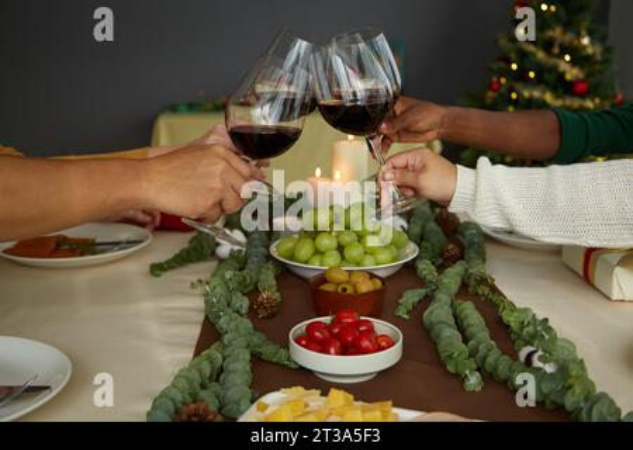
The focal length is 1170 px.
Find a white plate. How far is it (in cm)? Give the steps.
Pixel: (282, 397)
Endpoints: (246, 409), (422, 414)
Apparent span = √((422 - 246)² + (414 - 409)²) = 176 px
Real span ≈ 15.7 cm
Depth = focal length · real span / apparent span = 1170 · 15.7 / 176 = 104.4 cm
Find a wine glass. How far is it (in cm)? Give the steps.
Pixel: (267, 111)
Endpoints: (220, 238), (296, 38)
Apparent span = √((296 - 220)² + (238 - 38)²) = 214 px
Real span ≈ 24.3 cm
Depth = focal length · real span / apparent span = 1170 · 24.3 / 214 = 132.9 cm
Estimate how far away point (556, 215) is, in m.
1.431
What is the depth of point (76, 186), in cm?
126.0
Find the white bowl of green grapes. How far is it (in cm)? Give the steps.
Pixel: (345, 248)
Endpoints: (270, 249), (417, 246)
Apparent span = √((417 - 270)² + (249 - 246)²) = 147 px
Real span ≈ 18.9 cm
Depth = focal length · real span / apparent span = 1170 · 18.9 / 147 = 150.4 cm
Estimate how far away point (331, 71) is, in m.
1.346
